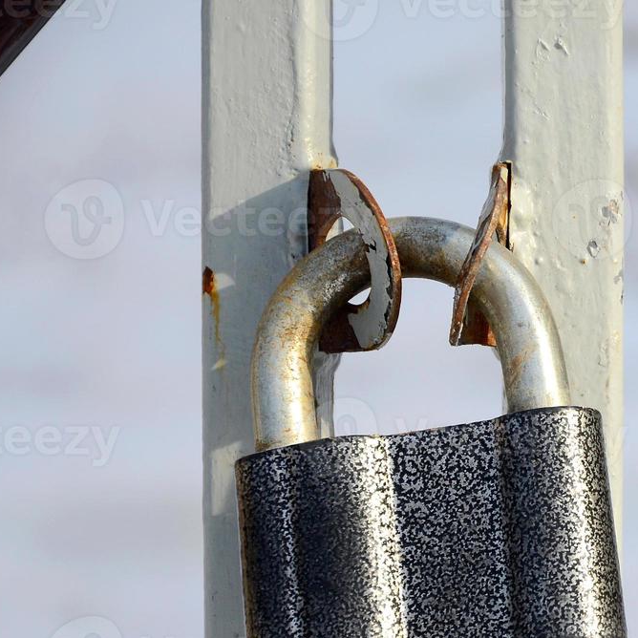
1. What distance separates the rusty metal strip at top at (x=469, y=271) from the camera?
13.4 inches
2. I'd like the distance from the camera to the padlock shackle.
14.4 inches
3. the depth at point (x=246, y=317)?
15.6 inches
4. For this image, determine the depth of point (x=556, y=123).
15.5 inches
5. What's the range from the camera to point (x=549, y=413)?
13.6 inches
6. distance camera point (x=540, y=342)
14.1 inches
